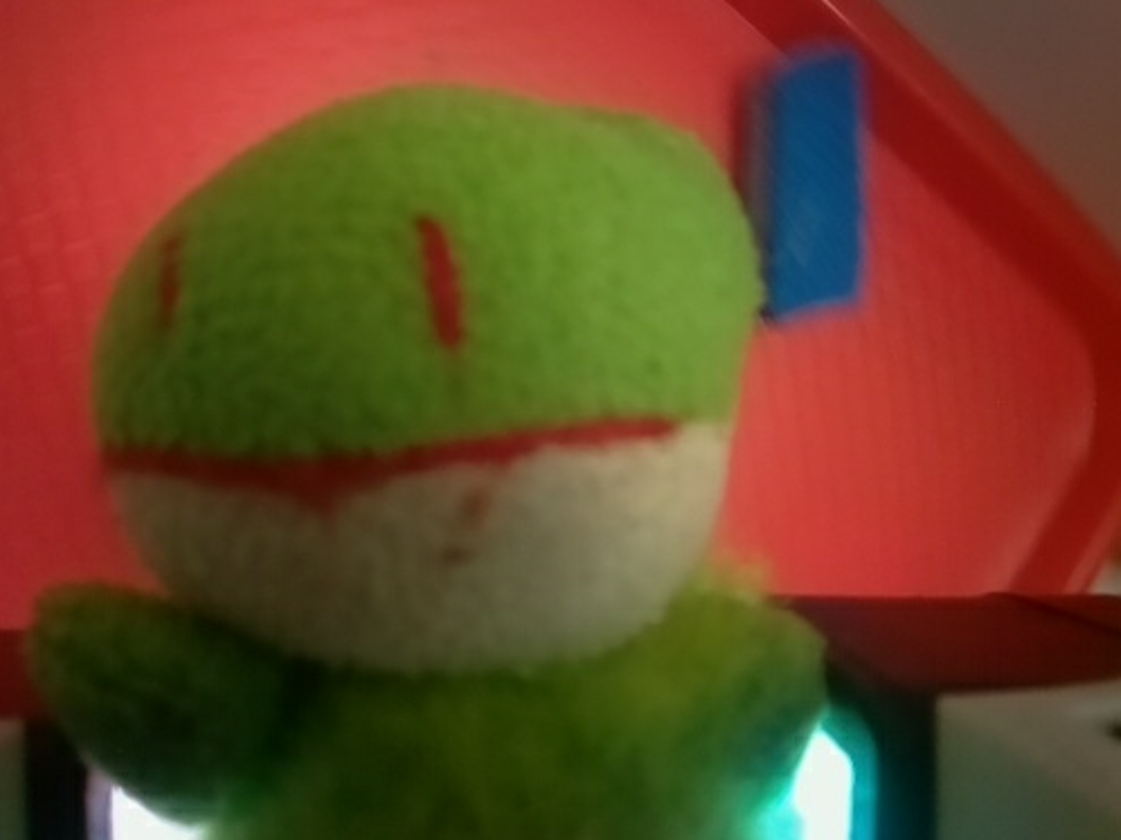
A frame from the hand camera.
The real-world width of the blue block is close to 3.5 centimeters.
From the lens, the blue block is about 20.7 centimeters away.
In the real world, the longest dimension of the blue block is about 7.7 centimeters.
